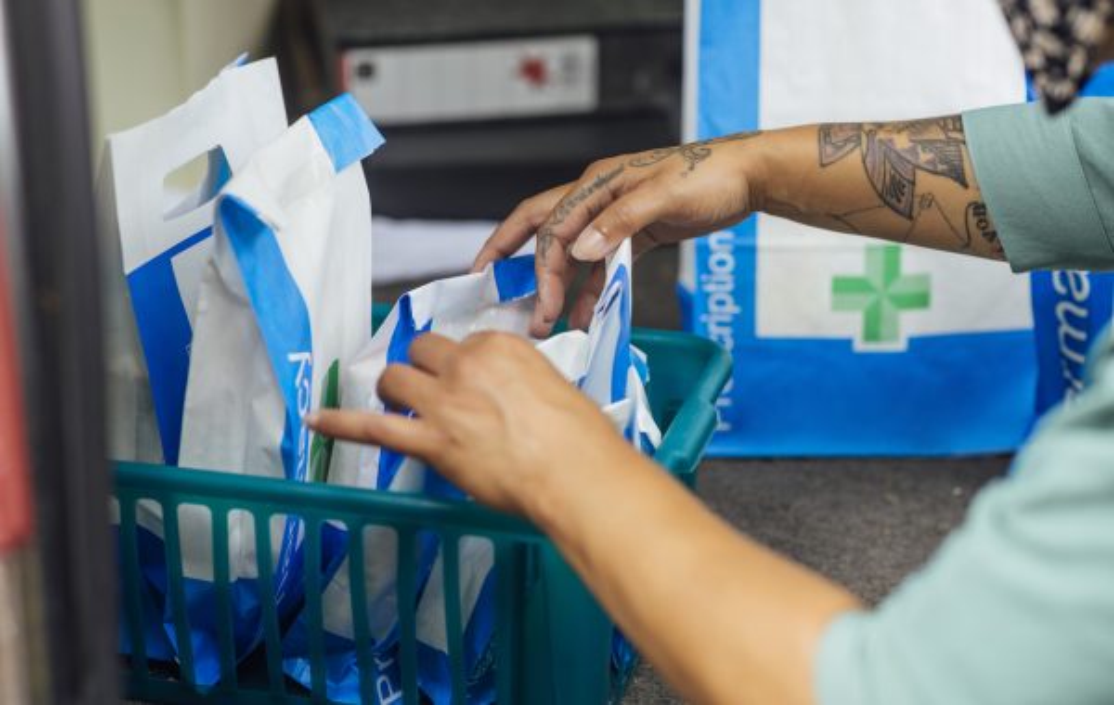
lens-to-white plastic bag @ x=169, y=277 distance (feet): 3.7
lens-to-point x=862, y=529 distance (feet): 4.5
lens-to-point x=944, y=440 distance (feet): 5.0
